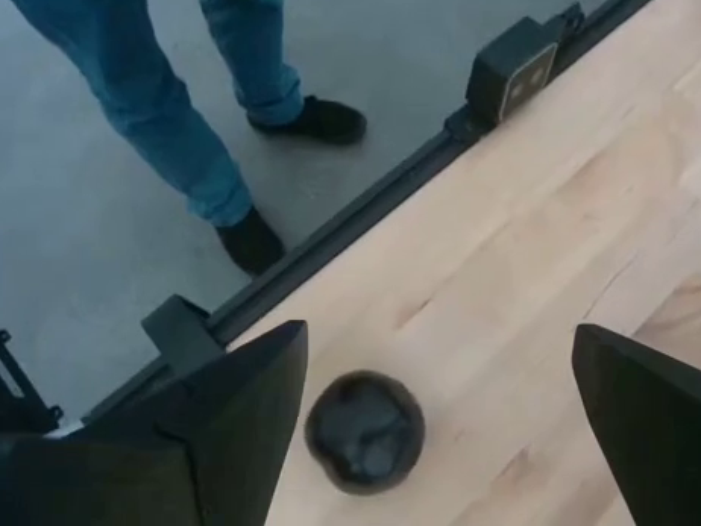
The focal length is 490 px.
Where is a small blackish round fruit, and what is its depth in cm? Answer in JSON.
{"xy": [364, 429], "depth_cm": 22.0}
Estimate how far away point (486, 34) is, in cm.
131.9
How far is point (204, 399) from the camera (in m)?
0.07
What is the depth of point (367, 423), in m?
0.22
